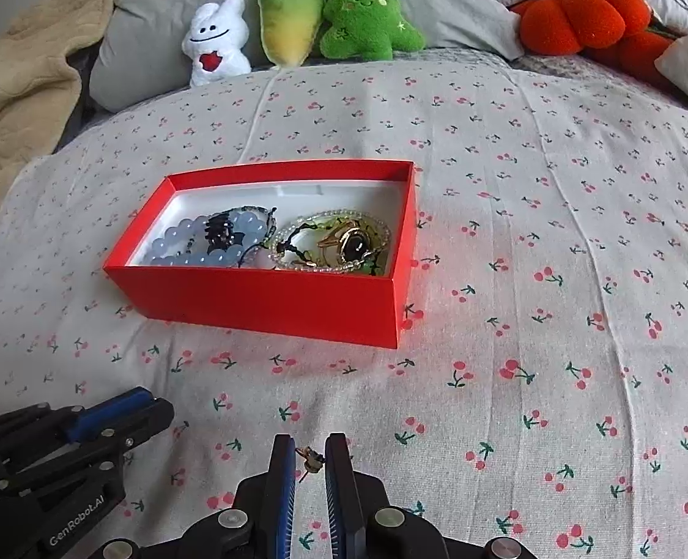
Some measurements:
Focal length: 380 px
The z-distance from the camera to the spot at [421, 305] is 212 mm.
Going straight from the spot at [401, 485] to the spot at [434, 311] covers 99 mm.
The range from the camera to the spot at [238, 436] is 166 mm.
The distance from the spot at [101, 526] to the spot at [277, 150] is 344 mm.
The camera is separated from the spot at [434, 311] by 207 mm.
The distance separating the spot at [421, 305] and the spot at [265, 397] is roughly 100 mm.
